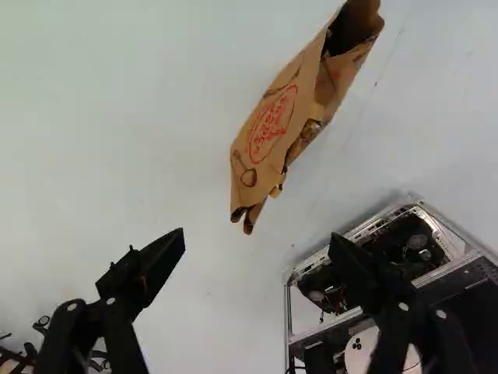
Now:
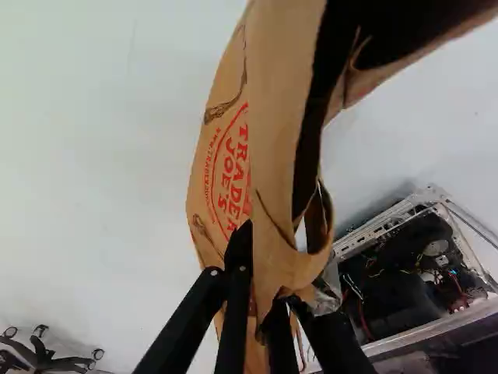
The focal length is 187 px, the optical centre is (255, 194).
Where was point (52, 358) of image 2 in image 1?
hidden
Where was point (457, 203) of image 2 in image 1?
[429, 205]
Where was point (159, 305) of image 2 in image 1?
[183, 298]
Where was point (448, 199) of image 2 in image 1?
[422, 201]
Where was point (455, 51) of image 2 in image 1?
[419, 95]
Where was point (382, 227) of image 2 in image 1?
[374, 226]
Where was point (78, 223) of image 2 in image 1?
[135, 216]
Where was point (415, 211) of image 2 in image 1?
[399, 212]
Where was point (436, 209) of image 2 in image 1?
[415, 211]
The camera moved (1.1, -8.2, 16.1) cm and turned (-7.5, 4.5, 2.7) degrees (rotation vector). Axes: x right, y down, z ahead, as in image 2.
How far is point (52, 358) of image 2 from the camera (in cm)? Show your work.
In image 1: hidden, so can't triangulate
Estimated depth ≈ 128.5 cm
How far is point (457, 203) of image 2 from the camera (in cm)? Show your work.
In image 1: (429, 205)
Lens distortion: too large to triangulate
Estimated depth ≈ 38.2 cm
